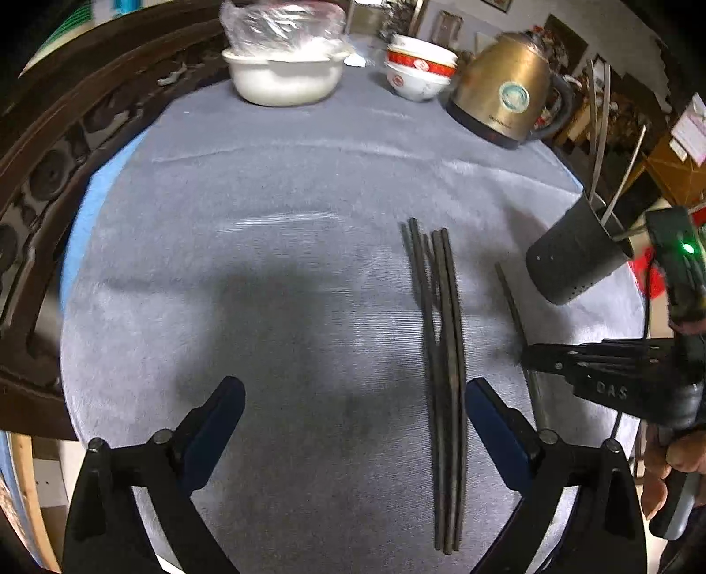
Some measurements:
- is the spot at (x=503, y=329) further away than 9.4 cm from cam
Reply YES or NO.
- YES
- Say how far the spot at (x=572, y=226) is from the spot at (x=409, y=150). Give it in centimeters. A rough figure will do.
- Close to 20 cm.
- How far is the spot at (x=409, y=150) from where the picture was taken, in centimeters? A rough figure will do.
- 28 cm from the camera.
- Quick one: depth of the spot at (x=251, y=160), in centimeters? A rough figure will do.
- 23 cm or so.
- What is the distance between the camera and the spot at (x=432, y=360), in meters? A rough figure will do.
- I'd estimate 0.17 m.
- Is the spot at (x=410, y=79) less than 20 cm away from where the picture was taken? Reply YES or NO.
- NO
